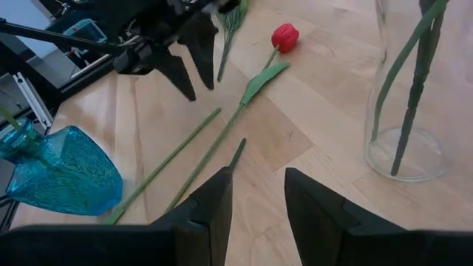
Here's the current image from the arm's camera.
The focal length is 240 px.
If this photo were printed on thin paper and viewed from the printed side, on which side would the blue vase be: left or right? Left.
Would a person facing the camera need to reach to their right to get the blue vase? Yes.
